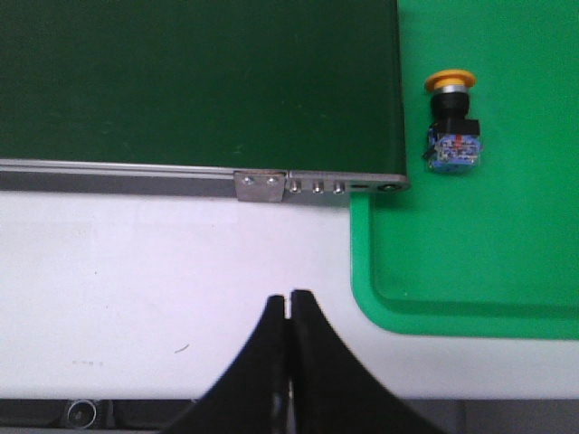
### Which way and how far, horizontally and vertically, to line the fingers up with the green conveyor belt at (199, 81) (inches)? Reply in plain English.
For a straight-on approach to the green conveyor belt at (199, 81), shift the end effector 2.4 inches to the left and 1.8 inches up.

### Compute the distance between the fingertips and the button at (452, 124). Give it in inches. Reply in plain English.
The button at (452, 124) lies roughly 10.5 inches from the fingertips.

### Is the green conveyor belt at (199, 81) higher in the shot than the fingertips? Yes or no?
Yes.

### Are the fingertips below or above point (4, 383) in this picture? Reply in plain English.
The fingertips appear above point (4, 383) in the picture.

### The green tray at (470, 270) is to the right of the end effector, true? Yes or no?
yes

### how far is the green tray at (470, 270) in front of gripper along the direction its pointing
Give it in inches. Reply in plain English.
Measured along the approach axis, the fingertips are short of the green tray at (470, 270) by 7.9 inches.

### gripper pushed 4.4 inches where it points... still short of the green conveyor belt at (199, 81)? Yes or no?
yes

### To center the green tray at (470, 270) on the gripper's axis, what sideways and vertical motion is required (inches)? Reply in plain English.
Aligning the claw with the green tray at (470, 270) in the end effector's frame takes 5.3 inches to the right and 3.6 inches down.

